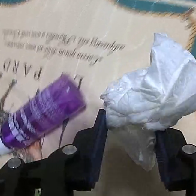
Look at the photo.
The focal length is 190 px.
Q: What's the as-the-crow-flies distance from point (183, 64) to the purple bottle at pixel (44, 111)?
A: About 11.0cm
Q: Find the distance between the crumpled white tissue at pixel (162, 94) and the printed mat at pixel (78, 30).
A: About 12.9cm
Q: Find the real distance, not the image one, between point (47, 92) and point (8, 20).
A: About 14.8cm
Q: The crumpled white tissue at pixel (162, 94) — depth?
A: About 9.0cm
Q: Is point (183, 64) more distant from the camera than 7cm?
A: Yep
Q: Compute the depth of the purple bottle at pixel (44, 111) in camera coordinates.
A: About 14.7cm
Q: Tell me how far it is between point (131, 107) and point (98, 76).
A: About 7.5cm
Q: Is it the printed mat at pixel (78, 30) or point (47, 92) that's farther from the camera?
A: The printed mat at pixel (78, 30)
